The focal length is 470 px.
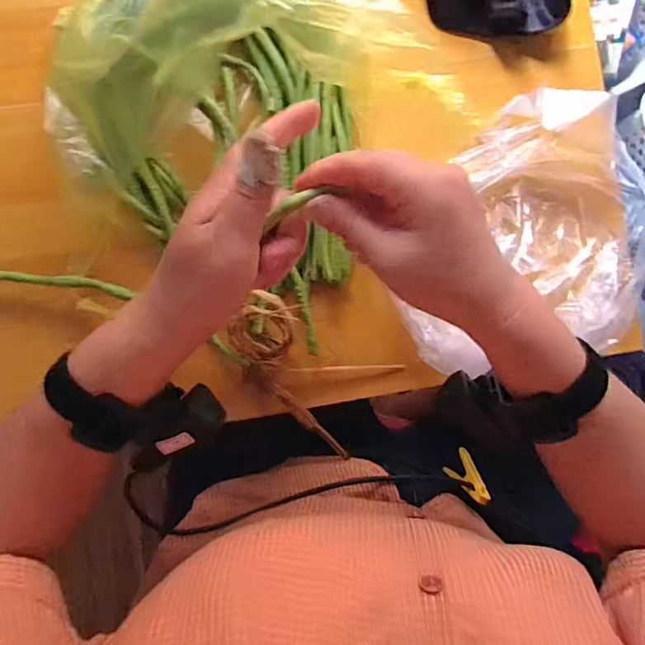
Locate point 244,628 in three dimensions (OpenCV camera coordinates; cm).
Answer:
(-3.8, 14.8, 22.9)

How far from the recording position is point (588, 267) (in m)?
0.439

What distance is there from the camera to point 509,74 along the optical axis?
448 mm

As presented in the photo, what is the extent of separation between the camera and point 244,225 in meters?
0.244

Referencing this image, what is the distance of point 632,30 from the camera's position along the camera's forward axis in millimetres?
587

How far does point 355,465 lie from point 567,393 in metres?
0.211

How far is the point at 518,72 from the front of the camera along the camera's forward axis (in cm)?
44.7

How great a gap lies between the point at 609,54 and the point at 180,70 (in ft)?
1.534

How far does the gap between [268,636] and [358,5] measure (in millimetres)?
345

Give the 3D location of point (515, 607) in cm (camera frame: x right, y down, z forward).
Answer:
(10.4, 15.4, 25.5)

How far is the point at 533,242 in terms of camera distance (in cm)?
43.2

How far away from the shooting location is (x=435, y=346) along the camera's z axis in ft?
1.296

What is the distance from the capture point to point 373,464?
42.9 centimetres

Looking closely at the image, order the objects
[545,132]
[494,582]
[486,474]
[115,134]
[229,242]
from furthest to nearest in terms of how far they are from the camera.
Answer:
[486,474]
[545,132]
[115,134]
[494,582]
[229,242]

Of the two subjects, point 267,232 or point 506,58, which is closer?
point 267,232

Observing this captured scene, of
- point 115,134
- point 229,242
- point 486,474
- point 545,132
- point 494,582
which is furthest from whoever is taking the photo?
point 486,474

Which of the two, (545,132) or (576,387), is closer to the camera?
(576,387)

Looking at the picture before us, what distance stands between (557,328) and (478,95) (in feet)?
0.946

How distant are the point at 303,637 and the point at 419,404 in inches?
12.64

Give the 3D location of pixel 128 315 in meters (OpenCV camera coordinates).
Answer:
(-0.110, -0.004, 0.269)

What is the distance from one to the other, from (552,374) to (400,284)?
0.103 metres

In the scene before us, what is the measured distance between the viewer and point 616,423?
0.285 metres

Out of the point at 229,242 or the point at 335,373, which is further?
the point at 335,373
